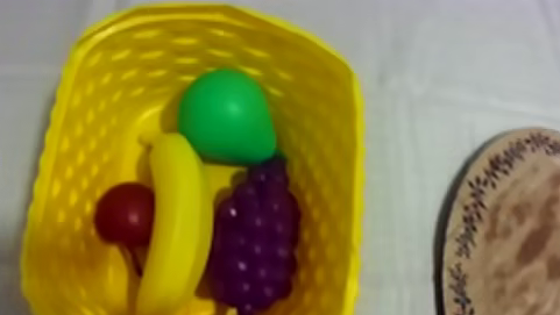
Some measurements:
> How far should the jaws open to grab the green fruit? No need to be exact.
About 7 centimetres
